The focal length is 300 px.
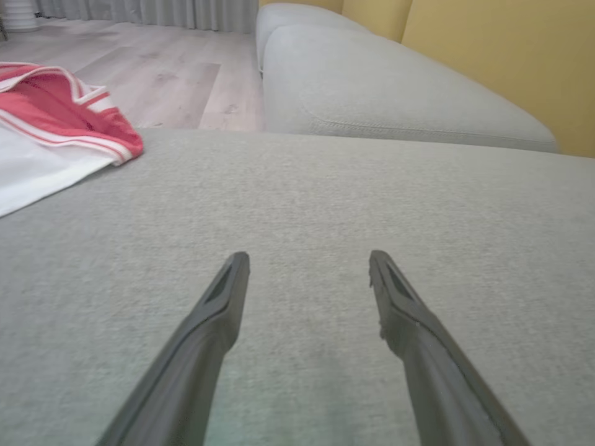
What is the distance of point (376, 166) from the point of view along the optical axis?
10.84 inches

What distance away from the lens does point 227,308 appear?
3.17 inches

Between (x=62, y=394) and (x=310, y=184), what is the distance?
0.186 m

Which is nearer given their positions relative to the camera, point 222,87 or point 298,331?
point 298,331

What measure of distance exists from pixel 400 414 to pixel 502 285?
0.339ft

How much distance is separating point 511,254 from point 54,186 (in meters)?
0.310

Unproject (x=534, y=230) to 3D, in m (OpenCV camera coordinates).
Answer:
(0.176, 0.005, 0.214)

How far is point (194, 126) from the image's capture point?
48.81 inches

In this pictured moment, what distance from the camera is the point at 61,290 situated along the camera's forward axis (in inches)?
5.70

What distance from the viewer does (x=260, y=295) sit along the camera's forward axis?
151 millimetres

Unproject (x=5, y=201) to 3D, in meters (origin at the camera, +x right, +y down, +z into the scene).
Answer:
(-0.187, -0.014, 0.193)

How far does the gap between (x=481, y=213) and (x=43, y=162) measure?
1.072 ft

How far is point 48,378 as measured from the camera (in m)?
0.114

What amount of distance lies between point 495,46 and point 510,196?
83.3 cm

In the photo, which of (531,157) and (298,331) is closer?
(298,331)

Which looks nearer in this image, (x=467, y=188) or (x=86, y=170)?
(x=86, y=170)

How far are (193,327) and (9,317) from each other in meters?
0.120

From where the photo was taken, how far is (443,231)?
0.202m

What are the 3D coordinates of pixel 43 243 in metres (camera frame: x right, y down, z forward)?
(-0.141, 0.011, 0.168)

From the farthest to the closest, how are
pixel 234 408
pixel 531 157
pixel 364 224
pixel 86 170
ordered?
pixel 531 157 → pixel 86 170 → pixel 364 224 → pixel 234 408

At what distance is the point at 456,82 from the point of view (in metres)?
0.726

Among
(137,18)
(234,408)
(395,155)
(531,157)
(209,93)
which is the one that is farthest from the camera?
(137,18)

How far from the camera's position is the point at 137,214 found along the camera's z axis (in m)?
0.192
